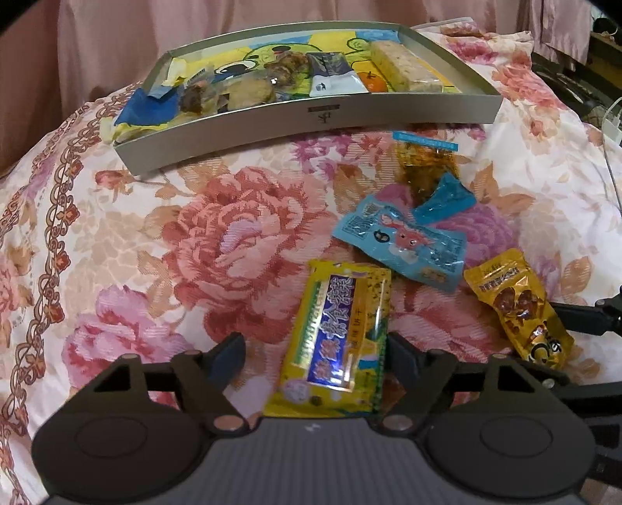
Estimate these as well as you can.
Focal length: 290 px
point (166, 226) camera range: 0.207 metres
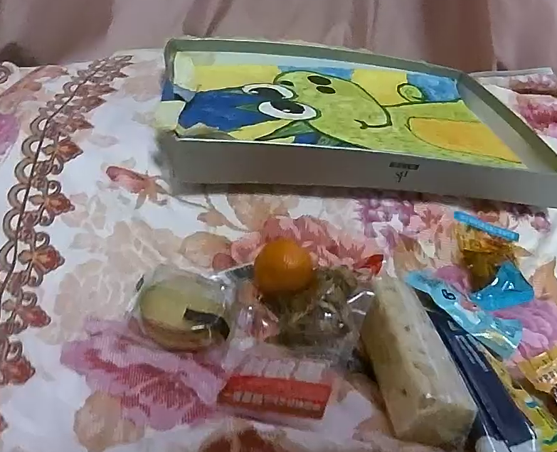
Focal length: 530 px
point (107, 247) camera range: 0.339 metres
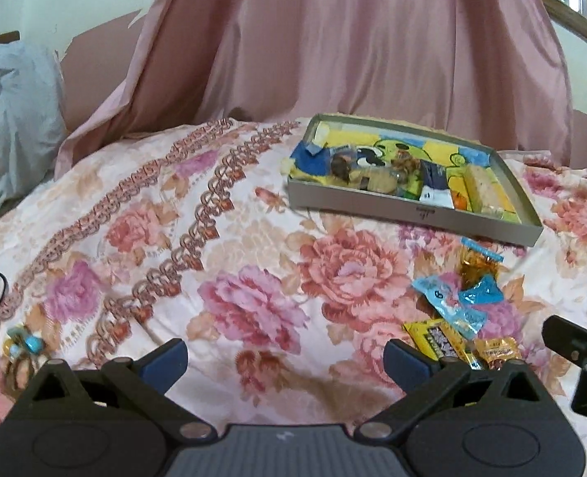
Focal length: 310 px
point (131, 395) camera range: 0.065 metres
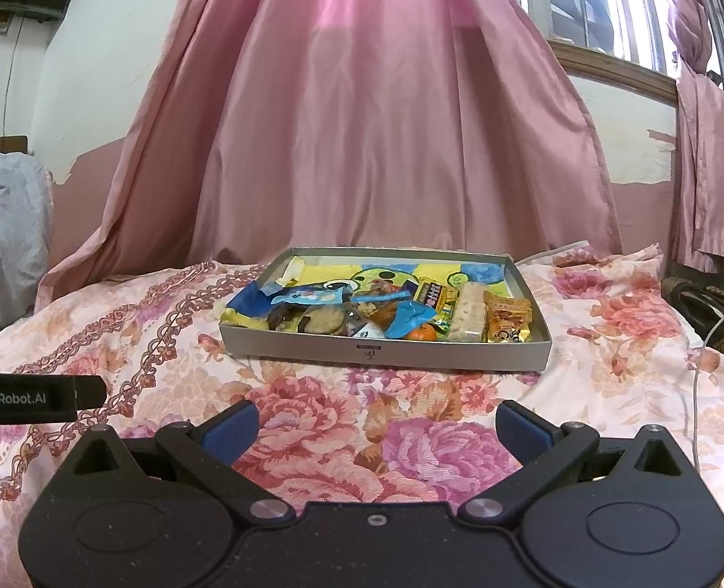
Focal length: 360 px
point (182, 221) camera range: 0.768 metres
